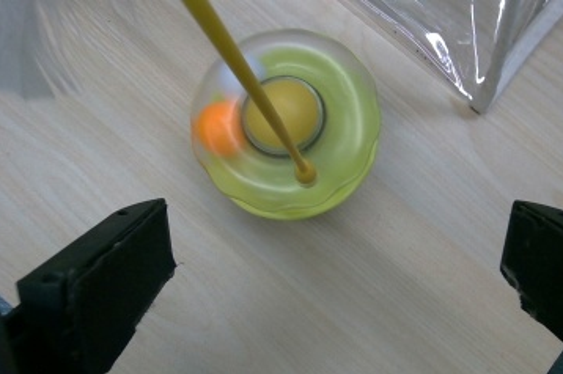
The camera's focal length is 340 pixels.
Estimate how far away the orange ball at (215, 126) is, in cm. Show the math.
True size ~ 2.3 cm
Edge pixels: (210, 105), (223, 155)
Size in pixels = sqrt((223 - 210)**2 + (155 - 105)**2) = 52 px
Distance = focal length * true size / size in pixels = 340 * 2.3 / 52 = 15.0 cm
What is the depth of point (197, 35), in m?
0.21
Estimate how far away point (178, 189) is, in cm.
19.8
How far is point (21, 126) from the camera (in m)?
0.20
